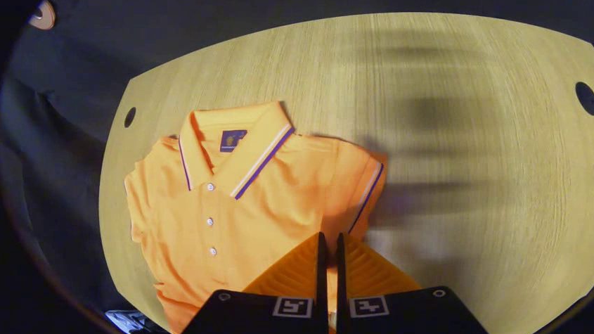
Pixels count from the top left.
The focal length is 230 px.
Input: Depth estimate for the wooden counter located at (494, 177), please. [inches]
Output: 5.8 inches
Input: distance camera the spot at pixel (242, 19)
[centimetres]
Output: 26.4 centimetres
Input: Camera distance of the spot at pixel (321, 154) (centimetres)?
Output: 21.7 centimetres
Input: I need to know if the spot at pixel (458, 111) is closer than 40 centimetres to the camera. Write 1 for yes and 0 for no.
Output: 1
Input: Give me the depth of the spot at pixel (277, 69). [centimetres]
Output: 26.5 centimetres
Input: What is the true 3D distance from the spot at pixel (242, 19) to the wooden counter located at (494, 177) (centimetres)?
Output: 39.5 centimetres
